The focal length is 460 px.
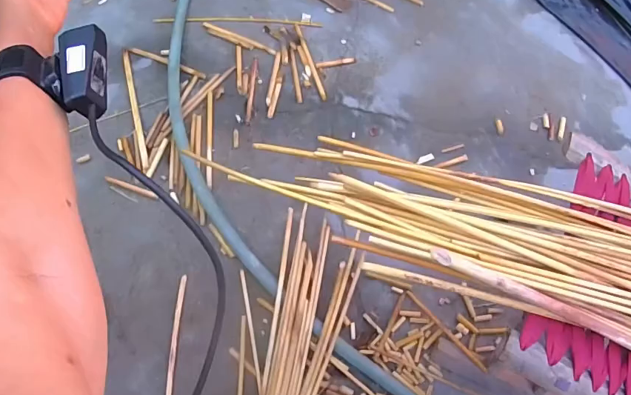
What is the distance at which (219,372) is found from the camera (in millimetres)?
641

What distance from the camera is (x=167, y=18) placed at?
0.826 metres

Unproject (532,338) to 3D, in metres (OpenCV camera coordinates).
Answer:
(0.211, 0.126, 0.385)

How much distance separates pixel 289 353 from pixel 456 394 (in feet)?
0.881

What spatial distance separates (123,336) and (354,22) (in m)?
0.701

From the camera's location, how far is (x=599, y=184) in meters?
0.427

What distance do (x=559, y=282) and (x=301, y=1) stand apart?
2.273ft

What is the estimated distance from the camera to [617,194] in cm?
42.4

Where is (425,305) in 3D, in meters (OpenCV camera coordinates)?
(0.171, 0.158, 0.666)

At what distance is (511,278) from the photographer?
1.246ft

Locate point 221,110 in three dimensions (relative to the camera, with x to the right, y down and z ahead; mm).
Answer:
(-159, -153, 769)

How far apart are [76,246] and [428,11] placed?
0.819 m

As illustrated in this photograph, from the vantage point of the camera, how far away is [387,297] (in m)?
0.672

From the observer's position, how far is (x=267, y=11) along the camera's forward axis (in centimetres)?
84.0

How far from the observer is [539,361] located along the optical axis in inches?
14.74

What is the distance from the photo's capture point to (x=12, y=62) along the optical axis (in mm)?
251
